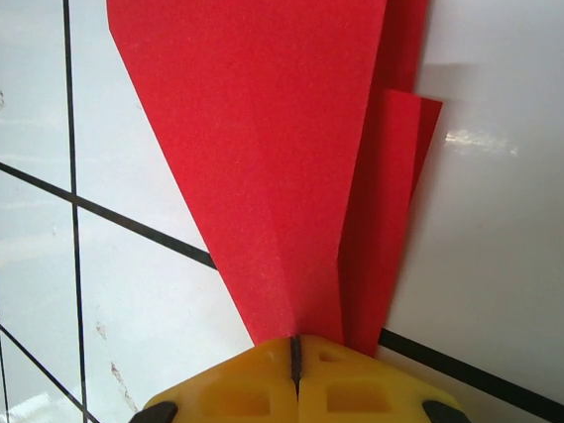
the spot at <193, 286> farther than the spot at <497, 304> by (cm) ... 4.9
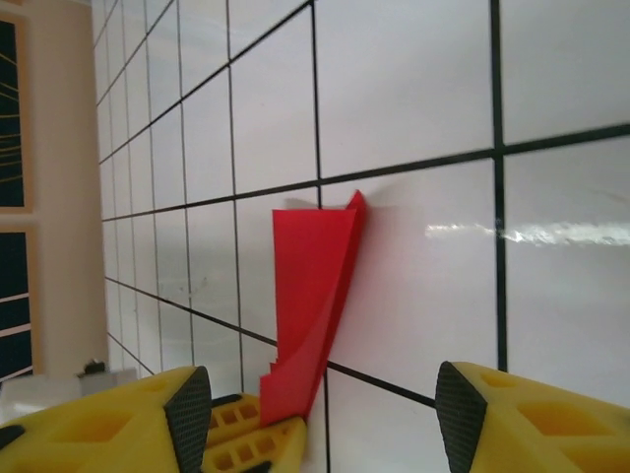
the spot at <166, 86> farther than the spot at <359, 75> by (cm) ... 20.7
